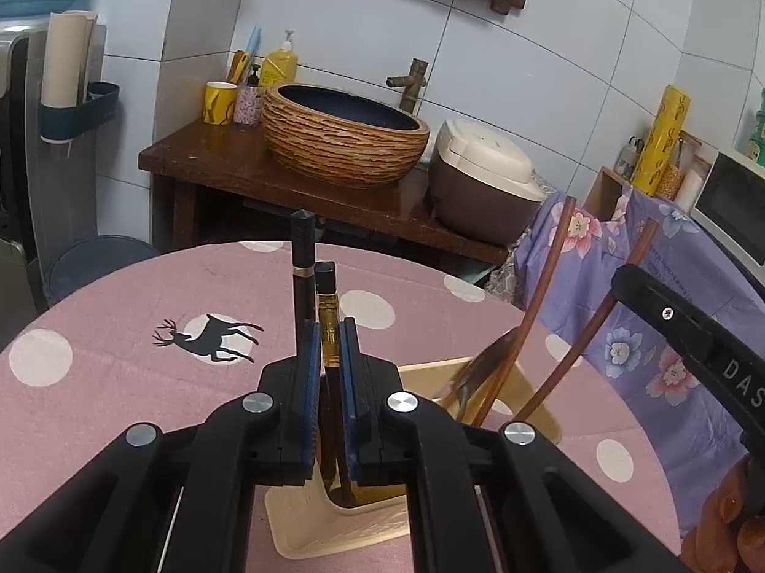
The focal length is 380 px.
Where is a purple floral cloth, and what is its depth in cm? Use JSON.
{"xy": [579, 283], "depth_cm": 68.0}
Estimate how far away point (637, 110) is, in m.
0.932
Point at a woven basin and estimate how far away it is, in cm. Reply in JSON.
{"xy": [337, 136], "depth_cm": 68.4}
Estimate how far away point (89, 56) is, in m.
0.499
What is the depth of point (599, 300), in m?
0.683
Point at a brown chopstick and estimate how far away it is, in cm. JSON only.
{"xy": [651, 228], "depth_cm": 13.2}
